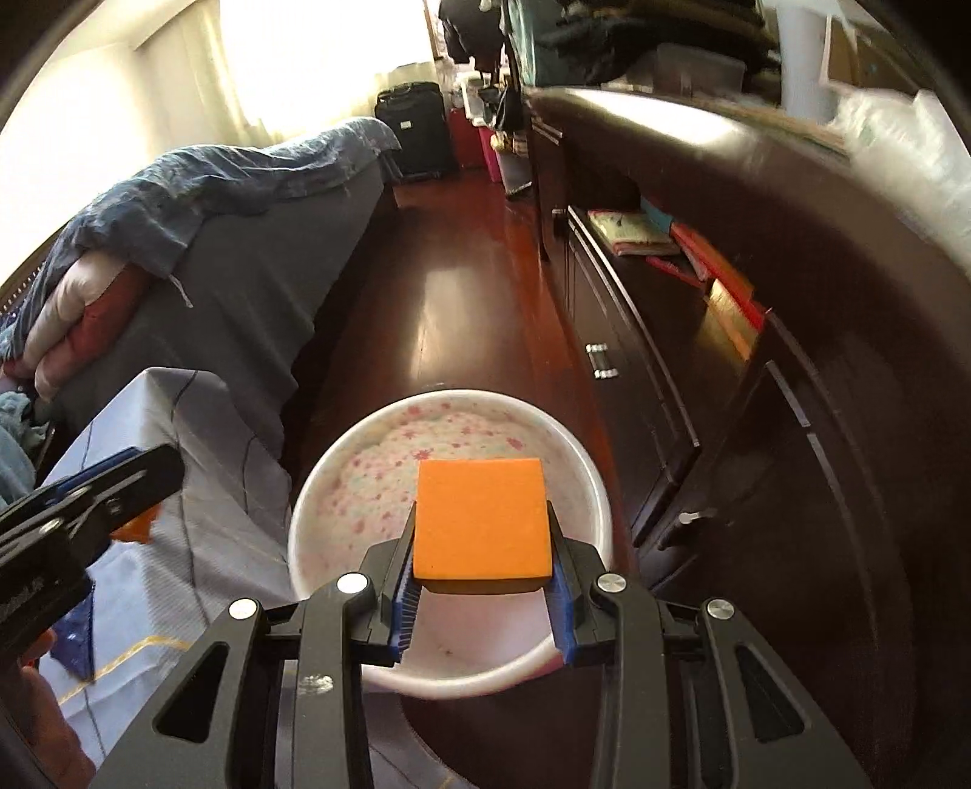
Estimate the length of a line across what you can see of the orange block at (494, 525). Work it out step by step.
True size ≈ 3.5 cm
Opposite edges: (415, 527), (548, 525)
Size in pixels = √((548 - 415)² + (527 - 525)²) = 133 px
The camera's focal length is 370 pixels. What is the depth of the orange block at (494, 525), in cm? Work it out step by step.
Distance = focal length × true size / size in pixels = 370 × 3.5 / 133 = 9.7 cm
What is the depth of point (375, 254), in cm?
148.6
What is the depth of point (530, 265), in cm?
124.3
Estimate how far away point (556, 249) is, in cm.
91.5
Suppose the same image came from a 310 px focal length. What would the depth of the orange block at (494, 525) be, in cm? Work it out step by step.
Distance = focal length × true size / size in pixels = 310 × 3.5 / 133 = 8.2 cm
